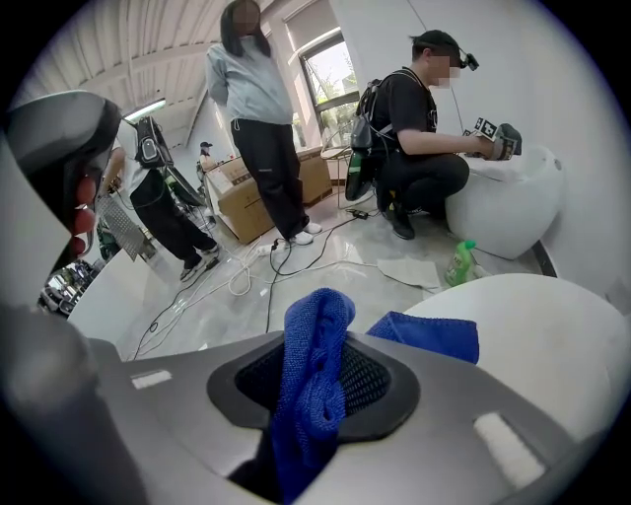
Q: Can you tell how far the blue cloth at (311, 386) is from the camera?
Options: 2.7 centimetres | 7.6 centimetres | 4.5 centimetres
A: 7.6 centimetres
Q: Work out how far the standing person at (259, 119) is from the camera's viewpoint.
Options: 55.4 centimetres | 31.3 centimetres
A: 55.4 centimetres
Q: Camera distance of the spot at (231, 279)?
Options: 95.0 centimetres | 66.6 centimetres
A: 95.0 centimetres
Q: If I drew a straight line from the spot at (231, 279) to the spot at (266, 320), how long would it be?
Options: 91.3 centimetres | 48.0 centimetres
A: 48.0 centimetres
